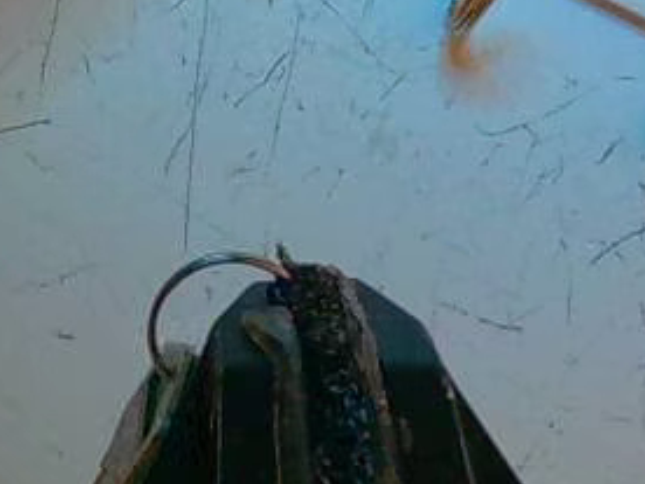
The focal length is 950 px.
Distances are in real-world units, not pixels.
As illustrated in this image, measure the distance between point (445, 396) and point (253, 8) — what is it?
0.109 metres

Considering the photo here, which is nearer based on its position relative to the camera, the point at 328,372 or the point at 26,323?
the point at 328,372

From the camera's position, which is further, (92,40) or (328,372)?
(92,40)

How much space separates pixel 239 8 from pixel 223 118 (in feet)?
0.069

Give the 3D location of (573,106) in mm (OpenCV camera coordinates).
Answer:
(45, -25, 178)

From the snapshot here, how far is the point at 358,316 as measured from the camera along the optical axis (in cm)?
9.4

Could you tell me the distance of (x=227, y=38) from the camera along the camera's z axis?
176 millimetres

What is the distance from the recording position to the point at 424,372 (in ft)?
0.289

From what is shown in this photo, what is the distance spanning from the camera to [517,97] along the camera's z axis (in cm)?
17.8

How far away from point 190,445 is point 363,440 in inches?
0.62

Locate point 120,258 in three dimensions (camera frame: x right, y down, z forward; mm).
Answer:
(-39, 3, 176)

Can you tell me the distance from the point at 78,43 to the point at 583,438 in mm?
120

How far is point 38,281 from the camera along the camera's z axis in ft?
0.577

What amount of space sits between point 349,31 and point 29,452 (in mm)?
101

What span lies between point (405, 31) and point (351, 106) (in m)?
0.017

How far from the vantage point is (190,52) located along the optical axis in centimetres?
17.5

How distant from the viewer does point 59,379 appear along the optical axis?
17.8 cm

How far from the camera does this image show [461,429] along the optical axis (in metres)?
0.085

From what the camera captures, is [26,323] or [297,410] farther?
[26,323]

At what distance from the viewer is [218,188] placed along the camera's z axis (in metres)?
0.178

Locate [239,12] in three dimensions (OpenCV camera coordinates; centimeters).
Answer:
(-1.6, -4.3, 17.5)
